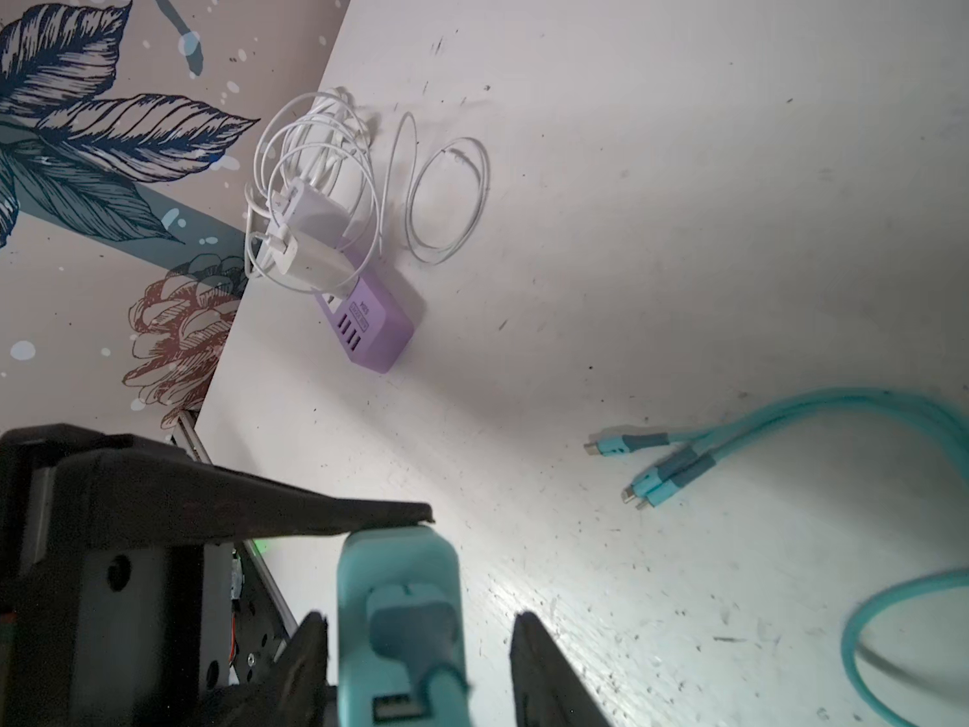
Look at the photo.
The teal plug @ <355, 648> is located 1.4 cm from the end effector's fingertips.
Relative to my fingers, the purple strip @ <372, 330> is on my left.
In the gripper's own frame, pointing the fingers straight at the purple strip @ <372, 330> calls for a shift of 3.3 cm to the left and 3.1 cm down.
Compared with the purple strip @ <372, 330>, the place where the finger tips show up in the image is lower.
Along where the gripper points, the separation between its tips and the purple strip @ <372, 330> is 25.7 cm.
